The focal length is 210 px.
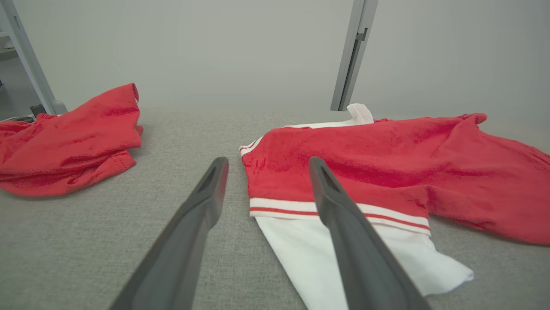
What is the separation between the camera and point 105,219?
19.1cm

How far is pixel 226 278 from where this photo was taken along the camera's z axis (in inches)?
6.21

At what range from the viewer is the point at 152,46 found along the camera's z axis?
0.622 m

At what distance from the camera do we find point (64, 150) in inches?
8.43

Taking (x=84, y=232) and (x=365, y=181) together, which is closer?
(x=84, y=232)

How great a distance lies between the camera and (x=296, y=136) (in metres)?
0.249

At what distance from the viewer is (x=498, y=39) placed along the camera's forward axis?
0.607m

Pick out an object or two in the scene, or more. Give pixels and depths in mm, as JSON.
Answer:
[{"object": "red shirt", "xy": [386, 151], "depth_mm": 271}]

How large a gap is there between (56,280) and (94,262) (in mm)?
27

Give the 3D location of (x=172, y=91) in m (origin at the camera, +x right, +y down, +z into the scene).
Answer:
(-0.345, -0.197, 0.703)

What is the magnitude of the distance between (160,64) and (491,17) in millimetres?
1016

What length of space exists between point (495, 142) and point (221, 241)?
0.446 m

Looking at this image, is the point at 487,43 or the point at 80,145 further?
the point at 487,43

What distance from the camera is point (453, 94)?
2.335 feet

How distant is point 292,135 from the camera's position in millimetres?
251

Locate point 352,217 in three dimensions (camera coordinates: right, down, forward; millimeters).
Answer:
(26, 23, 70)

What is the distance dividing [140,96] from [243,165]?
2.125 ft

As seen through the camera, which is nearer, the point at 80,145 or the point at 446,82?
the point at 80,145
